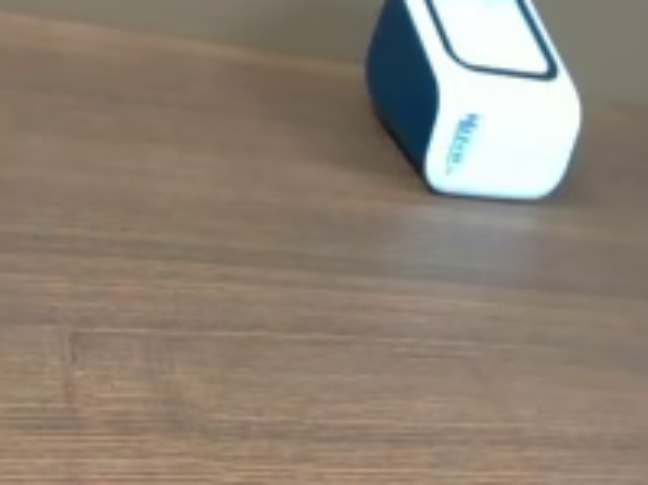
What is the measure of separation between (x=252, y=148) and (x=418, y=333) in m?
0.147

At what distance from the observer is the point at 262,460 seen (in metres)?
0.363

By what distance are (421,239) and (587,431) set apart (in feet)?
0.419

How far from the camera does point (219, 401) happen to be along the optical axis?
38.1cm

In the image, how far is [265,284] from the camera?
0.449 metres

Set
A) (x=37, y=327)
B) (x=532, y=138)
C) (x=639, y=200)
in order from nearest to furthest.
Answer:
(x=37, y=327)
(x=532, y=138)
(x=639, y=200)

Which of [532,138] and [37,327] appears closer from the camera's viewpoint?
[37,327]

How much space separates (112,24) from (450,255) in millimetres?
251

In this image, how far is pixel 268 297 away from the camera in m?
0.442

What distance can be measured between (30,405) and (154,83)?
263mm

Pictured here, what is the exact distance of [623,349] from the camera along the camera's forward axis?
49.4cm

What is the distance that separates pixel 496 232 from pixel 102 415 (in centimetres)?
26.0

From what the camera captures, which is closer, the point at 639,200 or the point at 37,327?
the point at 37,327

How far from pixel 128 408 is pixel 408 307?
0.150 m

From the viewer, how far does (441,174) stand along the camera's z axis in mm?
555

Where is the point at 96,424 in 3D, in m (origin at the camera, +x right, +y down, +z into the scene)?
(-0.076, 0.061, 0.352)

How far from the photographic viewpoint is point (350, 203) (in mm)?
529

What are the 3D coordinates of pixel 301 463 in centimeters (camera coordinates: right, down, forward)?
(-0.9, 7.5, 36.7)

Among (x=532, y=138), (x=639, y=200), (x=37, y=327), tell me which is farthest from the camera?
(x=639, y=200)

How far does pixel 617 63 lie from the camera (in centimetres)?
73.3

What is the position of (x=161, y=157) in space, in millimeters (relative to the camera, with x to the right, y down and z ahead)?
(-80, -41, 510)

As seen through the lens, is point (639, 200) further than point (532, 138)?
Yes

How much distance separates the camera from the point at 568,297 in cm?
51.4
